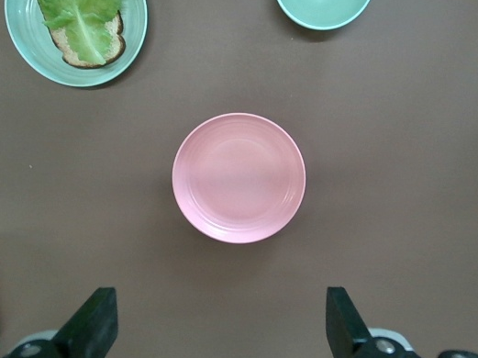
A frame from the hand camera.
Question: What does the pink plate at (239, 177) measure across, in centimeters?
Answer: 19.6 cm

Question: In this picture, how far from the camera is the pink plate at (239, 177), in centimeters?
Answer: 55.1 cm

